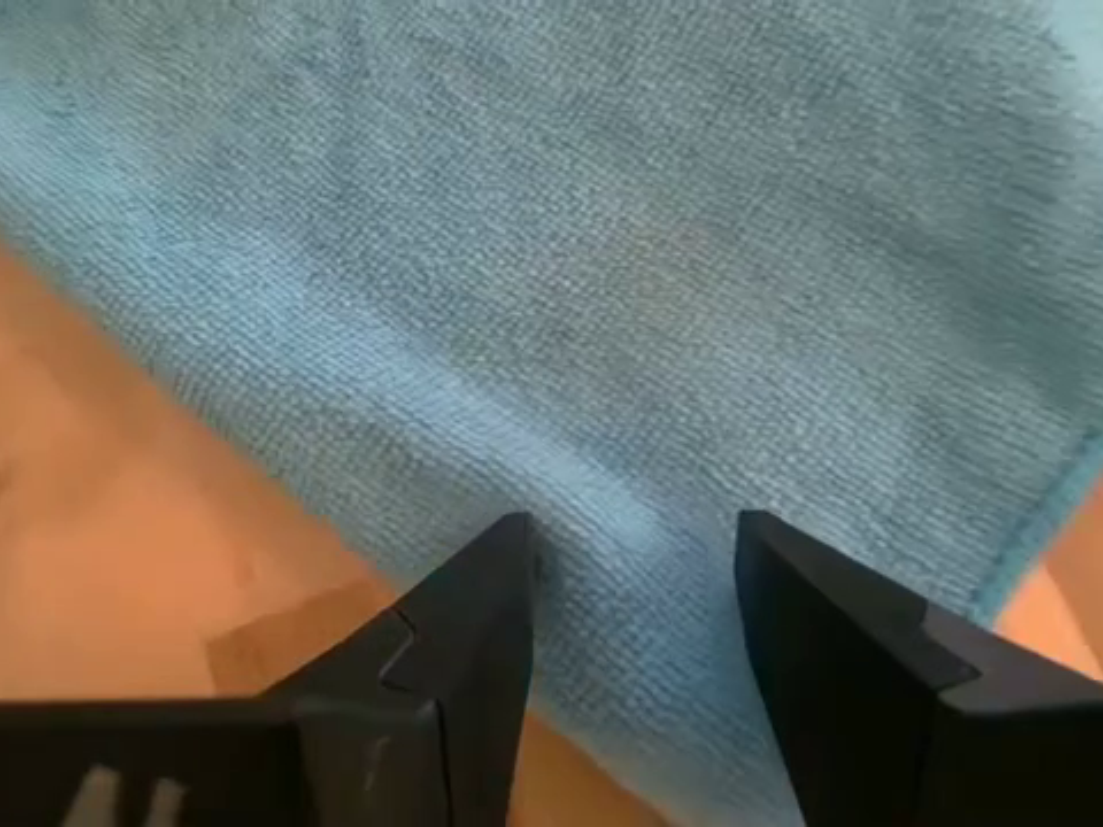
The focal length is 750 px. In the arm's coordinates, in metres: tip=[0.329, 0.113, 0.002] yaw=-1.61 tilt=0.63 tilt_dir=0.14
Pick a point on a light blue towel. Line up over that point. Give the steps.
Light blue towel: pixel (630, 267)
Spot straight below the gripper: (641, 544)
Gap right in the picture ≈ -0.001 m
Gap up in the picture ≈ 0.048 m
Picture right, in the arm's axes = (cos(yaw), sin(yaw)) = (cos(-1.61), sin(-1.61)) = (-0.039, -0.999)
Picture up, in the arm's axes = (-sin(yaw), cos(yaw)) = (0.999, -0.039)
Move = gap right × picture right + gap up × picture up = -0.001 × (-0.039, -0.999) + 0.048 × (0.999, -0.039) = (0.048, -0.001) m
New position = tip + move = (0.329, 0.113) + (0.048, -0.001) = (0.377, 0.112) m
Distance to move = √(0.048² + (-0.001)²) = 0.048 m
Lined up before the move (within 0.02 m)? 0.048 ≥ 0.02, so no
